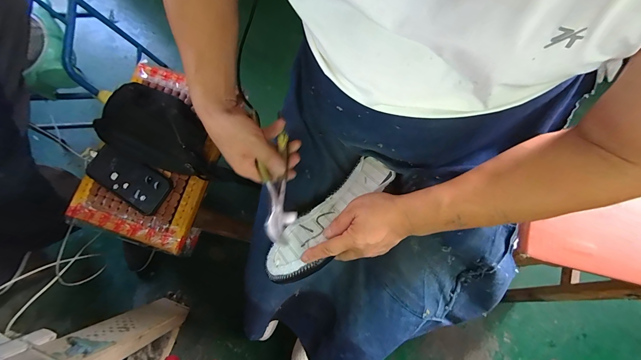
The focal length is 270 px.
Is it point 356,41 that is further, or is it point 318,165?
point 318,165

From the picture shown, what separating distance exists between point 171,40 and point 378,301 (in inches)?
57.58

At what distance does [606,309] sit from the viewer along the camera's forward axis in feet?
3.012

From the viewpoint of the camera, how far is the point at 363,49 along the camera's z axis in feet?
0.888

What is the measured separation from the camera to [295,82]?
44.8cm

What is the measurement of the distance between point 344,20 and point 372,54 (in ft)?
0.135

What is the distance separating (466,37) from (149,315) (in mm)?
941

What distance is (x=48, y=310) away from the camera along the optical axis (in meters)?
0.945

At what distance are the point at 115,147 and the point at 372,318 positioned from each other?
57.3cm

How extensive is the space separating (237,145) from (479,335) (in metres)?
1.005

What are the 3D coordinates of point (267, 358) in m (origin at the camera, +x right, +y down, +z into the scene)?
(-0.176, 0.590, 0.905)

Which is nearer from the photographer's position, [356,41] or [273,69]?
[356,41]

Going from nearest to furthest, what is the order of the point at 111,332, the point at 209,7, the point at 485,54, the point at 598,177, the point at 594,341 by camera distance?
the point at 485,54, the point at 598,177, the point at 209,7, the point at 111,332, the point at 594,341

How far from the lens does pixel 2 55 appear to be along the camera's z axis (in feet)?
1.848

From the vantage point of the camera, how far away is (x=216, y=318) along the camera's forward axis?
3.146ft

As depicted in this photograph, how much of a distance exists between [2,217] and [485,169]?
1.007 metres

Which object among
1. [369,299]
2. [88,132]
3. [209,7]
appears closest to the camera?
[209,7]

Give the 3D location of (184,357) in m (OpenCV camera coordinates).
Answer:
(-0.456, 0.593, 0.916)

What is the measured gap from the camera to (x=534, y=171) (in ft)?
0.924

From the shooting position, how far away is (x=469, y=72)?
8.87 inches

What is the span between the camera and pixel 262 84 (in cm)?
112.5

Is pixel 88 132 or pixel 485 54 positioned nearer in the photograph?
pixel 485 54

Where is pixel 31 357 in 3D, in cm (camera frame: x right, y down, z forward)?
(-51.4, 31.6, 48.7)
